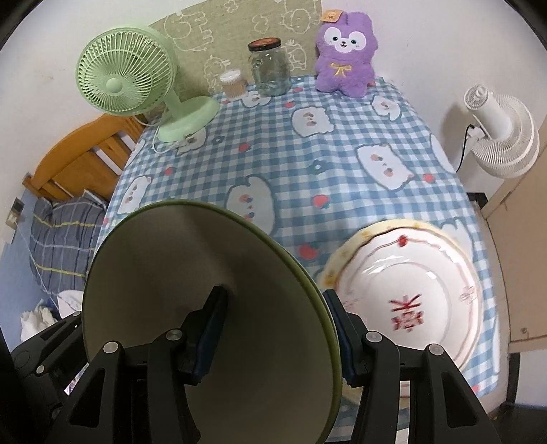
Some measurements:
Which is closer to the camera if you compare pixel (405, 331) and pixel (266, 53)?
I'd say pixel (405, 331).
Which is closer to the camera if you compare pixel (204, 236) and pixel (414, 249)?
I'd say pixel (204, 236).
Which is closer to the camera if you compare pixel (389, 319) and pixel (232, 309)?
I'd say pixel (232, 309).
Tell me the distance from the camera to pixel (261, 372). Report lengths in metres.
0.096 m, roughly.
Distance between pixel (204, 236) and pixel (232, 309) please
Report lengths in metres.
Approximately 0.043 m.
Measure the straight-line distance from pixel (266, 53) to pixel (261, 372). Report lengths in metres.
The distance is about 0.517 m.
